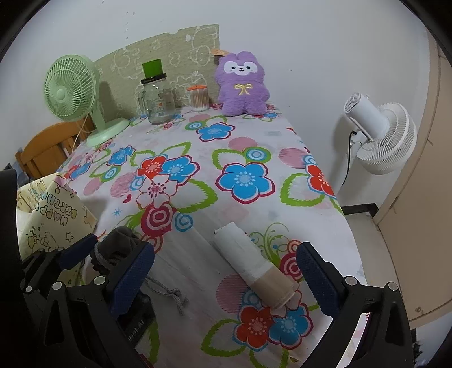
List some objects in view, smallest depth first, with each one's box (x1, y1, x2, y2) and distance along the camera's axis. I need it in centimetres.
purple plush toy: [215, 51, 270, 116], 37.4 cm
glass mason jar: [141, 73, 176, 125], 38.7 cm
cotton swab container: [187, 85, 210, 112], 44.2 cm

